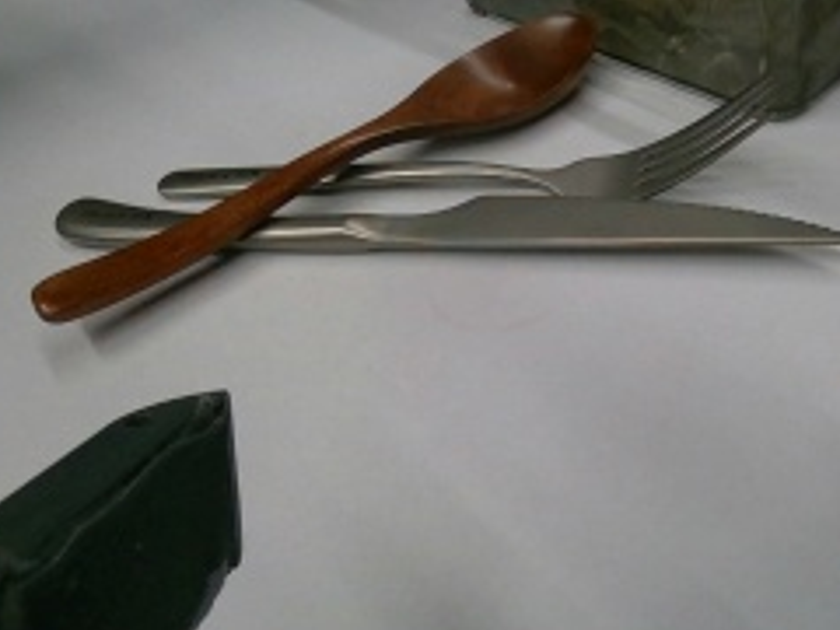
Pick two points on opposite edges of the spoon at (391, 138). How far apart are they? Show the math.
Real span: about 17.3 cm
Edges: (42, 313), (593, 38)
Span in the image = sqrt((593 - 42)^2 + (313 - 38)^2) = 616 px
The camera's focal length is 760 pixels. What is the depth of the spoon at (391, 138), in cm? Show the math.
Distance = focal length * real span / span in the image = 760 * 17.3 / 616 = 21.3 cm
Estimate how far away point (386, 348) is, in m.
0.184
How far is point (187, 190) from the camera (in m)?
0.241
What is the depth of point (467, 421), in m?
0.166
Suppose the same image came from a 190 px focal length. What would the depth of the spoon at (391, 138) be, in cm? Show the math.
Distance = focal length * real span / span in the image = 190 * 17.3 / 616 = 5.3 cm
